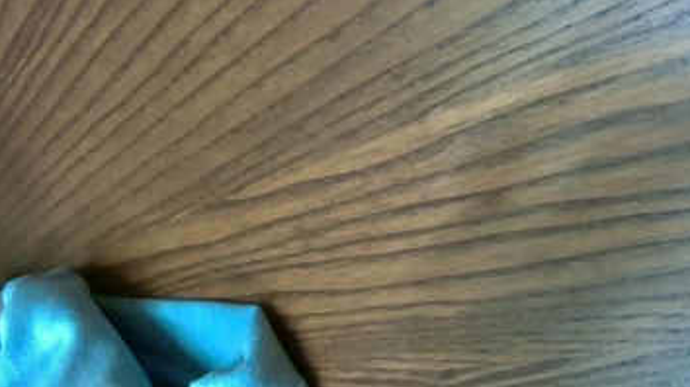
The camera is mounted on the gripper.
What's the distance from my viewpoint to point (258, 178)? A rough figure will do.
21 centimetres
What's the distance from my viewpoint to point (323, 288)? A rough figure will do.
21 centimetres
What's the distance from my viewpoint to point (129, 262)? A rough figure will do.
27 centimetres
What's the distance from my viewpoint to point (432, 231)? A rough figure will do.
18 centimetres
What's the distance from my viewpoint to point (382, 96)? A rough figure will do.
17 centimetres
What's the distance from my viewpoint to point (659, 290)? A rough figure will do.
14 centimetres
